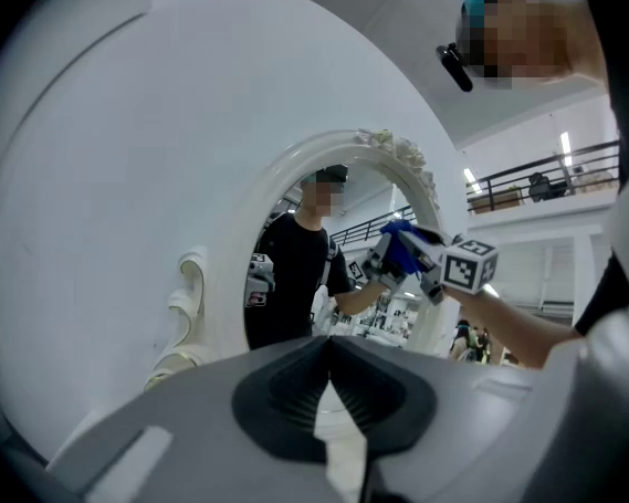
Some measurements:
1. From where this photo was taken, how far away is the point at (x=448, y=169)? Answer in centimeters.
53.7
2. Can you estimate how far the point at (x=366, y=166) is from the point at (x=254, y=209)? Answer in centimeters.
29.0
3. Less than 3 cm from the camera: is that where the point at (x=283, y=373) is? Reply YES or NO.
NO.
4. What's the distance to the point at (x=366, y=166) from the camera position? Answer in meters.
0.364
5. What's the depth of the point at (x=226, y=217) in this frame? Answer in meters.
0.218
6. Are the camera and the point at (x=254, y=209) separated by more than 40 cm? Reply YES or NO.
NO.
